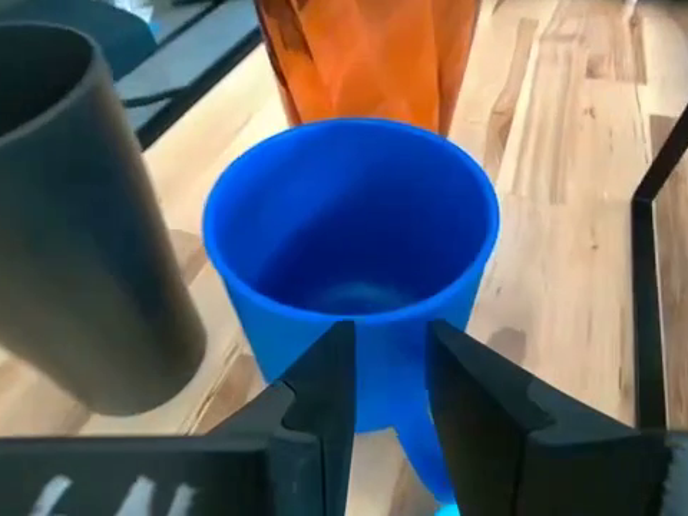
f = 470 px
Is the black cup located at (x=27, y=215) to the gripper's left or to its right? left
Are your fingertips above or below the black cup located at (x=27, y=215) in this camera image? below
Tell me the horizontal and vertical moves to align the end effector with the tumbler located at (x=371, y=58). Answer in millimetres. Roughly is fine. left: 4; up: 64
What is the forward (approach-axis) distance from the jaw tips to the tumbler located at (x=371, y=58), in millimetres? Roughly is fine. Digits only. 80
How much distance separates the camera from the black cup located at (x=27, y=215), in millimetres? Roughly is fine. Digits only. 111
